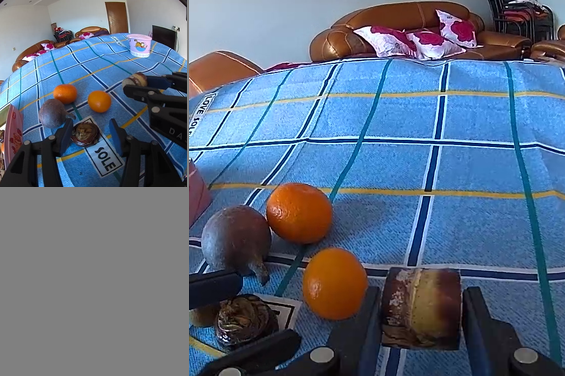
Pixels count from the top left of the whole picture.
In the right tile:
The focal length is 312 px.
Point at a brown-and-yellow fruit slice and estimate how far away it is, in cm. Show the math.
Location: (420, 312)
Opposite edges: (381, 307), (461, 310)
Size in pixels = sqrt((461 - 381)**2 + (310 - 307)**2) = 80 px
Physical size ~ 2.8 cm
Distance = focal length * physical size / size in pixels = 312 * 2.8 / 80 = 10.9 cm
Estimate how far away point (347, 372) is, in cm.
7.3
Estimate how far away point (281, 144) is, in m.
0.318
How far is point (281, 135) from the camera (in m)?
0.328
